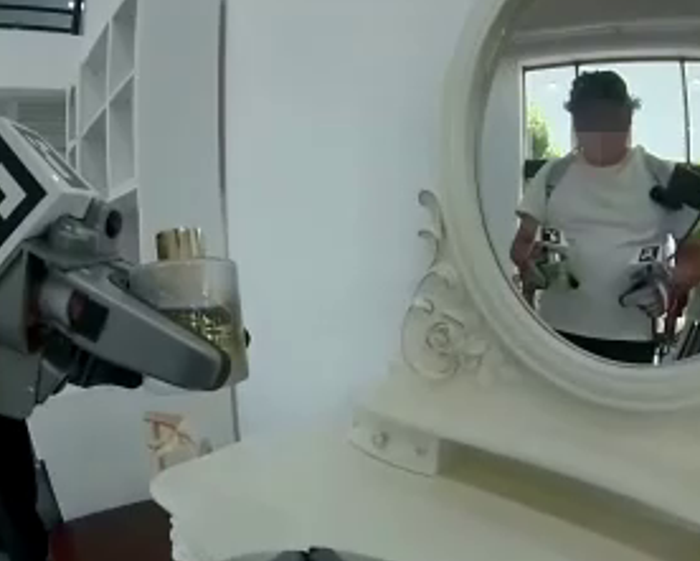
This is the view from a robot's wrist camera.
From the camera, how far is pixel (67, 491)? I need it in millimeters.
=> approx. 761 mm
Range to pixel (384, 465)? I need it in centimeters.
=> approx. 55.7 cm
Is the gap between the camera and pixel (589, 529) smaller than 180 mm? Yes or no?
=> no
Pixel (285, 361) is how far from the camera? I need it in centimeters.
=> approx. 99.5 cm
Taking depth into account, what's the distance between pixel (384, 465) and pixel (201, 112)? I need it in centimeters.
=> approx. 105.2 cm
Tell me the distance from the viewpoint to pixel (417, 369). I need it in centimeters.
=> approx. 64.4 cm
